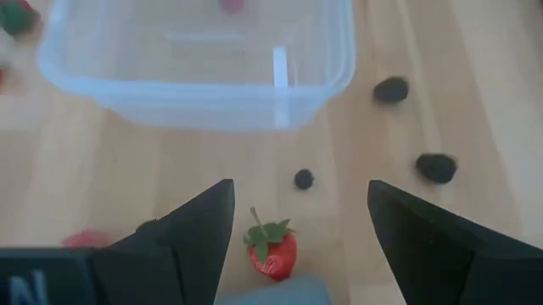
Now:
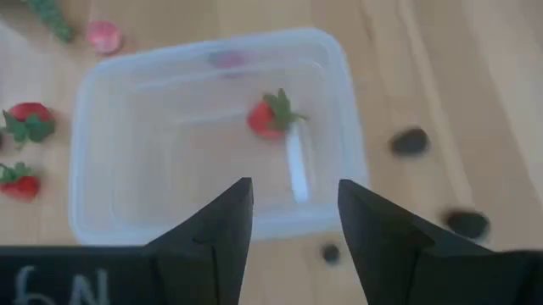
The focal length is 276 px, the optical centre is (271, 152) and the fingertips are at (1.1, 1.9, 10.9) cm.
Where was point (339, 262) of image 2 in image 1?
[310, 191]
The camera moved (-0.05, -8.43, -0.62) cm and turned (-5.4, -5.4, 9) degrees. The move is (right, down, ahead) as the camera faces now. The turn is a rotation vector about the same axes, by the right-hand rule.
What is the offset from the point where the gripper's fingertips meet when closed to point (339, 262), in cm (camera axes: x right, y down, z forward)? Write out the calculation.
In image 1: (310, 191)
Lens distortion: small
Without the rotation = (310, 191) rotated by (5.4, 5.4, -9) degrees = (340, 157)
Shift in y = 157 - 262 = -105 px
Pixels from centre = 157 - 152 = 5 px
Depth = (focal length * move down - pixels from centre * move ahead) / shift = (276 * (-8.43) - 5 * (-0.62)) / (-105) = (-2326.68 - (-3.1)) / (-105) = -2323.58 / (-105) = 22.1 cm
Right of the camera = (x - centre x) * depth / focal length = (339 - 271) * 22.1 / 276 = 5.4 cm
Down from the camera = (y - centre y) * depth / focal length = (262 - 152) * 22.1 / 276 = 8.8 cm
From the fingertips = (right, down, depth) - fingertips = (5.4, 8.8, 22.1) - (1.1, 1.9, 10.9) = (4.3, 6.9, 11.2) cm
Between the fingers? no
